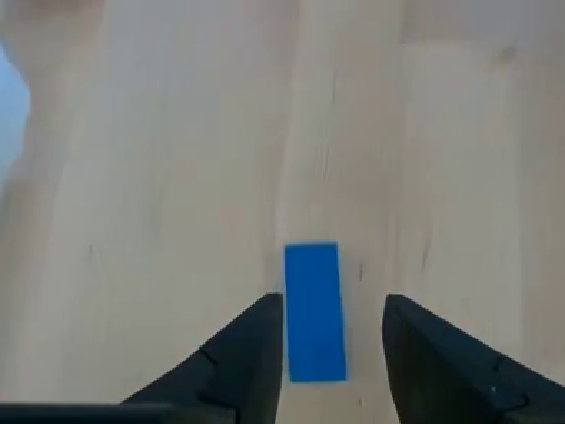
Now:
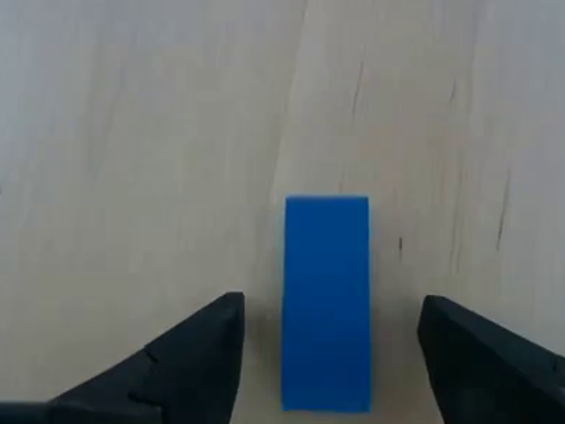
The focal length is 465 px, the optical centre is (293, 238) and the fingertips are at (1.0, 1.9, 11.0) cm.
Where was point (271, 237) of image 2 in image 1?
[275, 274]
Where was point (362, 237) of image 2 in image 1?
[335, 271]
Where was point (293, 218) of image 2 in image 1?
[290, 259]
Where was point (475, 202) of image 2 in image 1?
[407, 244]
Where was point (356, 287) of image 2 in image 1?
[333, 305]
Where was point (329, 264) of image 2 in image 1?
[315, 289]
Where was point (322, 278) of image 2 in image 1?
[311, 299]
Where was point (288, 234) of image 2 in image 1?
[287, 270]
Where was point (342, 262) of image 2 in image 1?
[323, 288]
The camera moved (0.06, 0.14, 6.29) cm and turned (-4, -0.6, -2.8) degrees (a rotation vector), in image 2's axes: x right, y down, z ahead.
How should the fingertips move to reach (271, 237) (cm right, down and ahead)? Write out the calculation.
Match in image 1: (275, 274)
Lens distortion: small
Without the rotation = (275, 274) rotated by (4, 0.6, 2.8) degrees = (279, 241)
Shift in x = 279 - 271 = 8 px, too small to triangulate
Depth ≈ 11.7 cm
Right of the camera = (x - centre x) · depth / focal length = (271 - 293) · 11.7 / 465 = -0.6 cm
Down from the camera = (y - centre y) · depth / focal length = (237 - 238) · 11.7 / 465 = 0.0 cm
From the fingertips = (right, down, depth) - fingertips = (-0.6, 0.0, 11.7) - (1.0, 1.9, 11.0) = (-1.6, -1.9, 0.7) cm
Is that point where the fingertips would close? maybe
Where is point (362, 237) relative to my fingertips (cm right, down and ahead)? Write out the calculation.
Match in image 1: (335, 271)
Lens distortion: small
Without the rotation = (335, 271) rotated by (4, 0.6, 2.8) degrees = (339, 241)
Shift in x = 339 - 362 = -23 px
Pixels from centre = 339 - 293 = 46 px
Depth = (focal length · move right - pixels from centre · move ahead) / shift = (465 · 0.06 - 46 · 6.29) / (-23) = (27.9 - 289.34) / (-23) = -261.44 / (-23) = 11.4 cm
Right of the camera = (x - centre x) · depth / focal length = (362 - 293) · 11.4 / 465 = 1.7 cm
Down from the camera = (y - centre y) · depth / focal length = (237 - 238) · 11.4 / 465 = 0.0 cm
From the fingertips = (right, down, depth) - fingertips = (1.7, 0.0, 11.4) - (1.0, 1.9, 11.0) = (0.7, -1.9, 0.4) cm
Is that point where the fingertips would close? maybe
